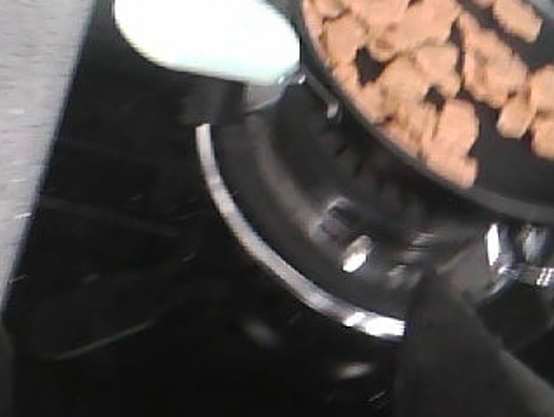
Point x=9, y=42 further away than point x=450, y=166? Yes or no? Yes.
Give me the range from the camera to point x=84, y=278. About 31.6cm from the camera.
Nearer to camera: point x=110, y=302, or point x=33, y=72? Point x=110, y=302 is nearer the lens.
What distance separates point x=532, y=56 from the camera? It's 36.4cm away.
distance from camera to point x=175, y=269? The depth is 33.0cm.
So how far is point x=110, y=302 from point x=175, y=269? Straight line: 2.9cm.
